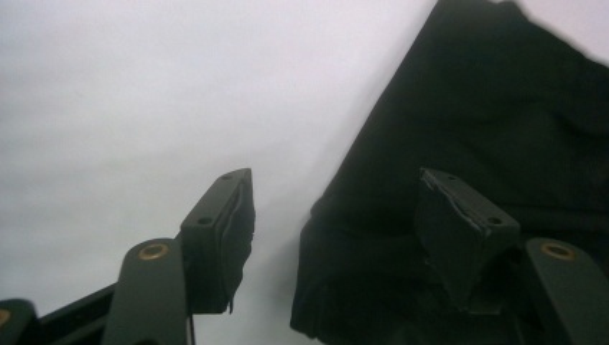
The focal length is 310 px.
Q1. which is deeper the black cloth at pixel (460, 144) or the spot at (201, 256)
[A] the black cloth at pixel (460, 144)
[B] the spot at (201, 256)
A1. A

Q2. which is deeper the spot at (321, 91) or the spot at (532, 125)
[A] the spot at (532, 125)
[B] the spot at (321, 91)
A2. A

Q3. which is deeper the spot at (382, 58) or the spot at (356, 283)
[A] the spot at (382, 58)
[B] the spot at (356, 283)
A3. A

Q4. How far off is the spot at (290, 217) from whoever took this picture?
[A] 69 mm
[B] 587 mm
[C] 288 mm
[D] 141 mm
A4. D

